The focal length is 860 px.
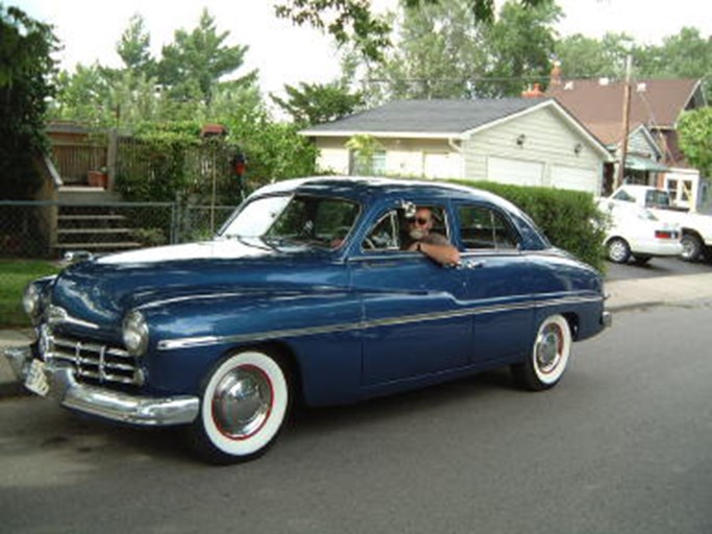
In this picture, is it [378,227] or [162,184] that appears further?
[162,184]

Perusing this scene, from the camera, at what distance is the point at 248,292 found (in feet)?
17.2

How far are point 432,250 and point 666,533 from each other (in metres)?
2.63

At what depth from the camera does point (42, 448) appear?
17.5 feet

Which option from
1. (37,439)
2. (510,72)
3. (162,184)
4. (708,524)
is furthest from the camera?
(510,72)

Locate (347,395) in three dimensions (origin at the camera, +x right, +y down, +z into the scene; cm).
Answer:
(-6, 85, 570)

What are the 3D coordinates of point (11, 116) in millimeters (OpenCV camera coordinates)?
(-5609, -2456, 14023)

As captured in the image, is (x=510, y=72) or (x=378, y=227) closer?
(x=378, y=227)

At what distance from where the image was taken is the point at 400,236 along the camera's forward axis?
20.6 feet

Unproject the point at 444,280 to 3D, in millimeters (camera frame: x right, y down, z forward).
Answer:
(654, 96, 6352)

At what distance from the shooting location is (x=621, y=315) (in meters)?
13.1

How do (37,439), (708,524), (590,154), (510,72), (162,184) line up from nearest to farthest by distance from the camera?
(708,524) → (37,439) → (162,184) → (590,154) → (510,72)

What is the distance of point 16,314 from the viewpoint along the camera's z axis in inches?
339

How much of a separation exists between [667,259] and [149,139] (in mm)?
14303

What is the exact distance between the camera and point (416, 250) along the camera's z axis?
20.6ft

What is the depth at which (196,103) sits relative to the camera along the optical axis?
49.1 meters

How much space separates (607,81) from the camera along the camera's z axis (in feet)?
153

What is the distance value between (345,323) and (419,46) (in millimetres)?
58281

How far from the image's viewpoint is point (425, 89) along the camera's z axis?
205 feet

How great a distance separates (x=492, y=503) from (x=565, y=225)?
1136 centimetres

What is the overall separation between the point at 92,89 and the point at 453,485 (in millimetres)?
66509

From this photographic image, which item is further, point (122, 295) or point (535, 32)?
point (535, 32)

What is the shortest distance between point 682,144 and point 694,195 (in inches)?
112
